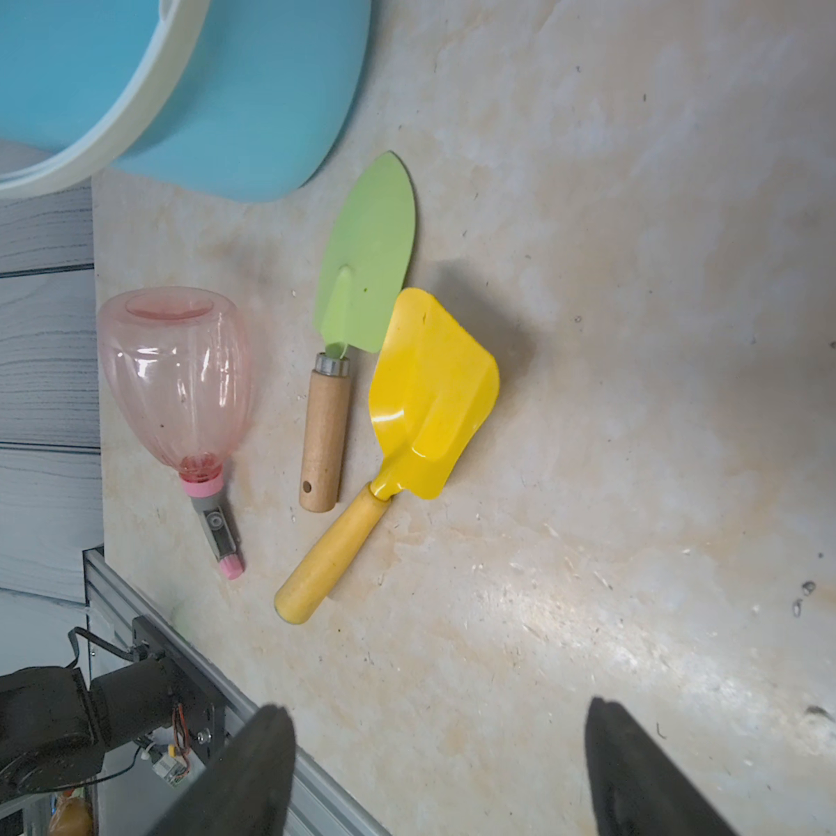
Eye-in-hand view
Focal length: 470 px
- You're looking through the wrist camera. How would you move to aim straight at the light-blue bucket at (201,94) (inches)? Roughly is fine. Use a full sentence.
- You point straight at the light-blue bucket at (201,94) after moving 4 inches to the left and 5 inches up.
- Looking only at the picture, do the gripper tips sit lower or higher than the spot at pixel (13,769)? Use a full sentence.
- The gripper tips are higher in the picture.
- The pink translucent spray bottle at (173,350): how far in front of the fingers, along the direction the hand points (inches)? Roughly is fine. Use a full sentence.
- In the pointing direction, the distance still to close between the jaws and the pink translucent spray bottle at (173,350) is 8 inches.
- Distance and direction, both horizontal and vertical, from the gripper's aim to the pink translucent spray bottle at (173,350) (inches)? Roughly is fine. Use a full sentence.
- The horizontal and vertical correction to target the pink translucent spray bottle at (173,350) is 6 inches to the left and 0 inches up.
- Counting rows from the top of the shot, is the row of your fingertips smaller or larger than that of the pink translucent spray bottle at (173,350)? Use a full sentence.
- The row number is larger for the fingertips.
